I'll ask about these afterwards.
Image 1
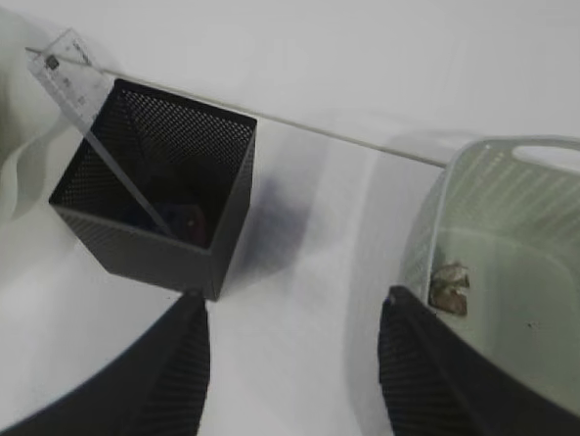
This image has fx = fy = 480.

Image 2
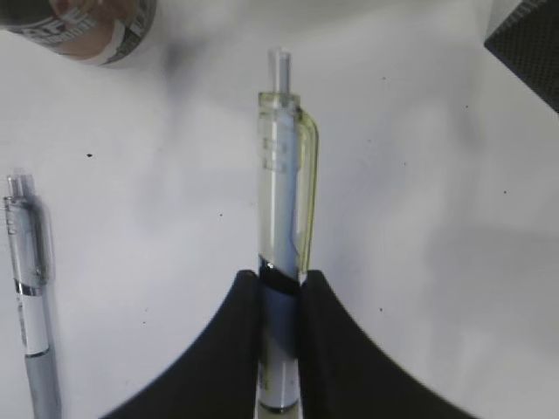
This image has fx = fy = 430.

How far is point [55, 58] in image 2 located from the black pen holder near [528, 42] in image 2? Around 23.1 cm, point to point.
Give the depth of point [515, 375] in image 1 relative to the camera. Estimated at 30.4 cm.
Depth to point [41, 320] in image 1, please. Close to 28.9 cm.
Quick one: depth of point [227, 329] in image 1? 29.8 cm.
